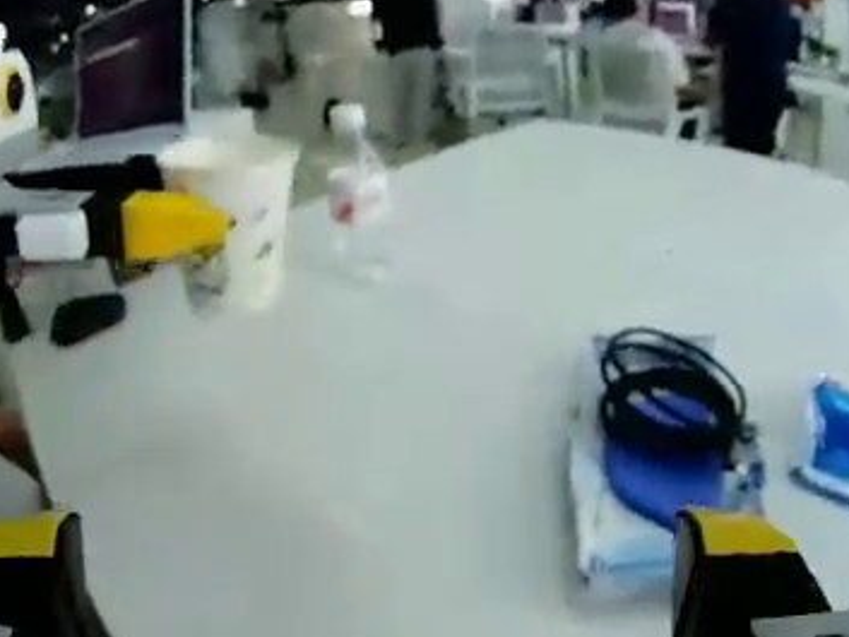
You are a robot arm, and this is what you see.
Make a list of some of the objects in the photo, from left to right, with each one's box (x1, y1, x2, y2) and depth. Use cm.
- black computer mouse: [51, 293, 127, 349]; 48.9 cm
- white paper cup: [159, 135, 301, 315]; 21.7 cm
- clear plastic bottle: [327, 103, 392, 284]; 47.7 cm
- white chair: [469, 24, 563, 120]; 272.6 cm
- blue white tissue pack: [568, 337, 760, 603]; 21.0 cm
- white chair: [582, 31, 710, 139]; 202.7 cm
- black coiled cable: [599, 327, 746, 466]; 30.4 cm

